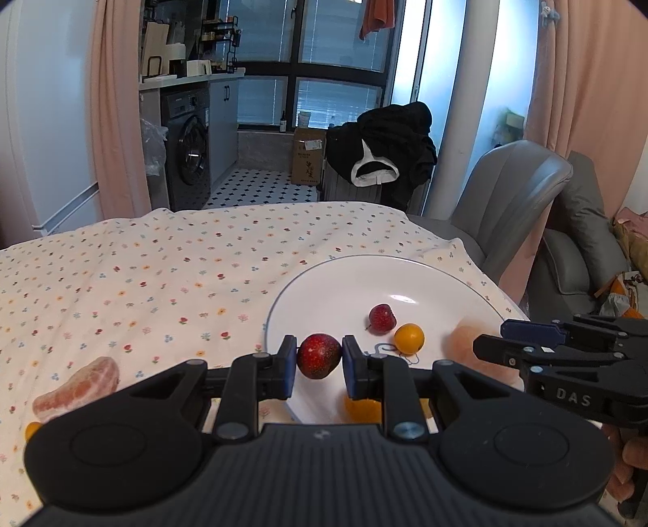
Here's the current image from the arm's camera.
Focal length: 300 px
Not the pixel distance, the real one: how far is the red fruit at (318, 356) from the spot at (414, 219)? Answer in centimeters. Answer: The distance is about 114.1 centimeters.
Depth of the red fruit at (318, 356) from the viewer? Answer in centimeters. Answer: About 12.8 centimeters from the camera.
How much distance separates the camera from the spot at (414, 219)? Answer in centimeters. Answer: 117.4 centimeters or so.
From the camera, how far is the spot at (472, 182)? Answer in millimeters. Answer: The depth is 1054 millimeters.
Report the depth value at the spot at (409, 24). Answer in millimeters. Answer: Approximately 1566 millimeters.
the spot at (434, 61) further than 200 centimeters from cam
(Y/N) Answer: N.
